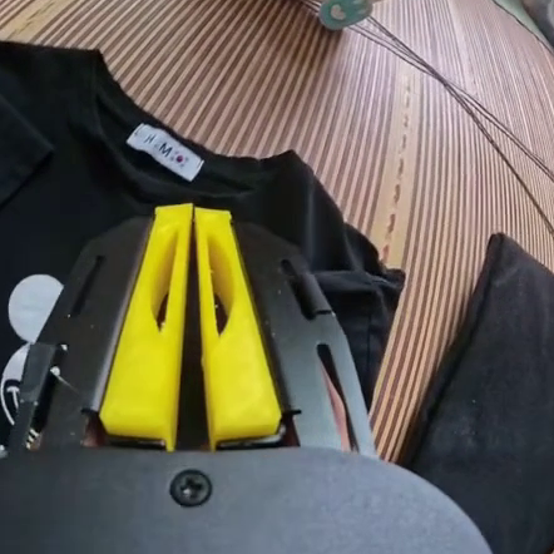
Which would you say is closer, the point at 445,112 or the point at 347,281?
the point at 347,281

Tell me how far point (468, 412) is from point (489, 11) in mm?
1095

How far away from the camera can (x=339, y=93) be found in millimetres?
400

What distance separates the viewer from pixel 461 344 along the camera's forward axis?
332 millimetres

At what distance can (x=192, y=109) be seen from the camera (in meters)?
0.319

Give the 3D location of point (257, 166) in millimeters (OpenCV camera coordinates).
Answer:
(-17, -107, 329)

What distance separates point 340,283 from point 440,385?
14.6 centimetres

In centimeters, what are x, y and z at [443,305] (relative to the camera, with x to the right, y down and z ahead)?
(18.8, 3.5, 38.1)

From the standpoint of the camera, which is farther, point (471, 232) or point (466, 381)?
point (471, 232)

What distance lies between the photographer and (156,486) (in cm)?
4.9

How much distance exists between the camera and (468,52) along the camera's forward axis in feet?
1.942

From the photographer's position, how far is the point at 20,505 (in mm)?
40

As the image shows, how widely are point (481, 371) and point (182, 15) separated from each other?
0.518 m

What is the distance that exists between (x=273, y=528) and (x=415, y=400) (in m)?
0.337

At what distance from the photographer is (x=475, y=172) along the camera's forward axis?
1.518 ft

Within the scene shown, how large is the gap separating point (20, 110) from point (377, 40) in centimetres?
51.4

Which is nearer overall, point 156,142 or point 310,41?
point 156,142

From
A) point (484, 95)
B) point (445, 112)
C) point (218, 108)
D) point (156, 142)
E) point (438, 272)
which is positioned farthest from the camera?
point (484, 95)

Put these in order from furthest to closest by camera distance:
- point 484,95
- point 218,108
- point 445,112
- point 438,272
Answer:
point 484,95 > point 445,112 > point 438,272 > point 218,108

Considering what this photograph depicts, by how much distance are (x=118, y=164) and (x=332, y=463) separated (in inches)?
11.21

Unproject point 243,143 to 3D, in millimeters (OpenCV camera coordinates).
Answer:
(-31, -133, 335)

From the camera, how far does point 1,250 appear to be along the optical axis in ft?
0.747

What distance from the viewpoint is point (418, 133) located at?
438 millimetres
